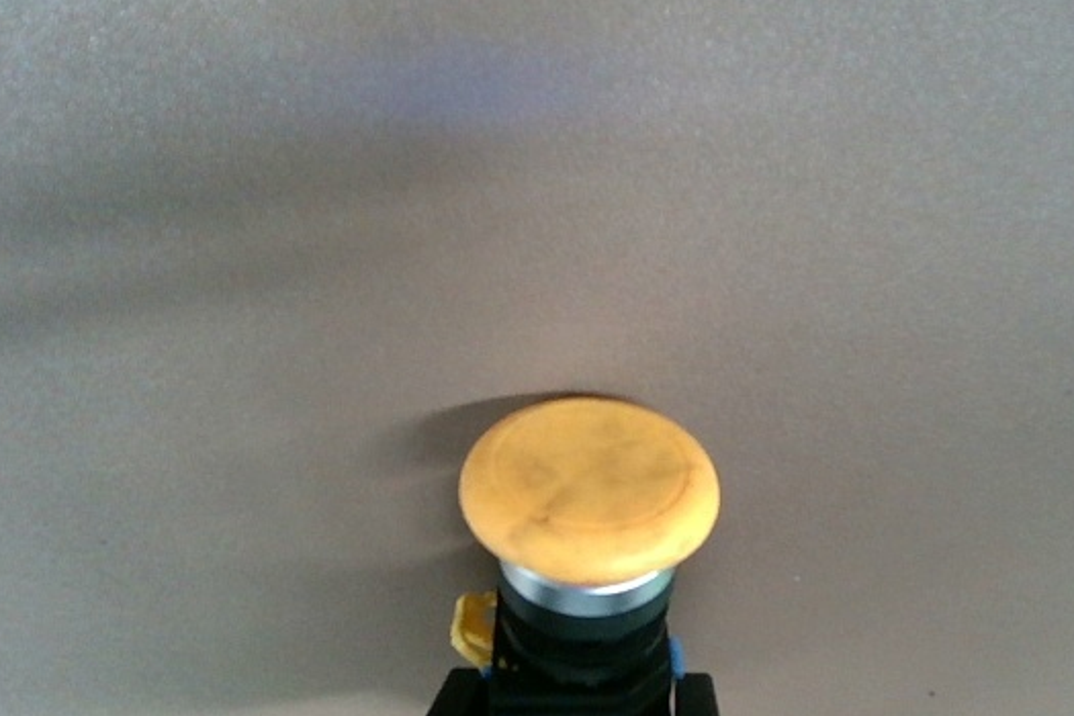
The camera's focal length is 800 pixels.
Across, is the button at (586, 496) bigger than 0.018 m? Yes.
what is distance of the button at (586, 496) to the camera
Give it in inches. About 4.5 in.
